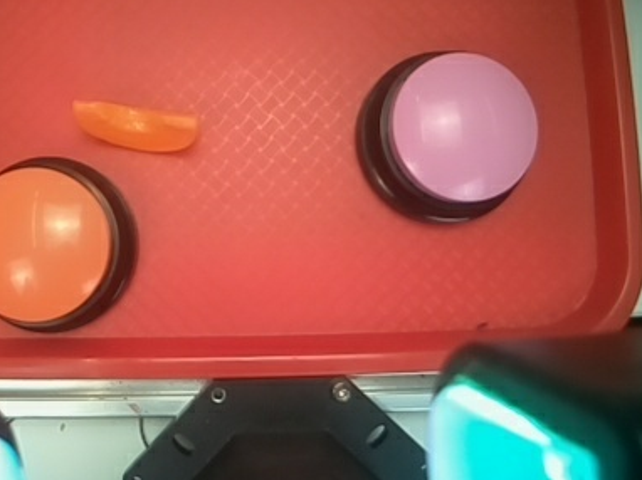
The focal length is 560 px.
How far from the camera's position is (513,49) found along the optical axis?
313mm

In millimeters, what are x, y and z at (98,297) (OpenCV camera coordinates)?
(-99, 26, 240)

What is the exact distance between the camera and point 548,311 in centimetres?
30.8

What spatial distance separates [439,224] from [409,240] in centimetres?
1.8

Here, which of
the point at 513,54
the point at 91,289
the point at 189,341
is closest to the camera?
the point at 91,289

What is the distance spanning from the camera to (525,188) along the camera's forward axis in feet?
1.015

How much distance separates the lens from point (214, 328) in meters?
0.277

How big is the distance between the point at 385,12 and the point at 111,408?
252 mm

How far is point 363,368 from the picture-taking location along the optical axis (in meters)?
0.275

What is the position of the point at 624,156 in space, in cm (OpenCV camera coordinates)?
(15.9, -4.3, 30.5)

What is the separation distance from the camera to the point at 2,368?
24.4 centimetres

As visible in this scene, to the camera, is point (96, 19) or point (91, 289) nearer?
point (91, 289)

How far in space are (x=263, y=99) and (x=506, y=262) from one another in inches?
6.05

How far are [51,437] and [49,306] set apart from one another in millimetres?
76

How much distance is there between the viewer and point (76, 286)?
0.232m

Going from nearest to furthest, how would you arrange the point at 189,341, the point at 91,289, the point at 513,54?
the point at 91,289 < the point at 189,341 < the point at 513,54

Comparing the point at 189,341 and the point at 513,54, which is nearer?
the point at 189,341

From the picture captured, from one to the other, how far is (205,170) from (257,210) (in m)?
0.034

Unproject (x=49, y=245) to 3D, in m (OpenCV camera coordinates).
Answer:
(-0.118, 0.003, 0.230)

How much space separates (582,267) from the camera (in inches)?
12.30

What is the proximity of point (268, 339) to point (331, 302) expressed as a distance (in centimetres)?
3.8

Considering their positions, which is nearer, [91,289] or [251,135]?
[91,289]

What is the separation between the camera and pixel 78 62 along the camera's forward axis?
0.893ft
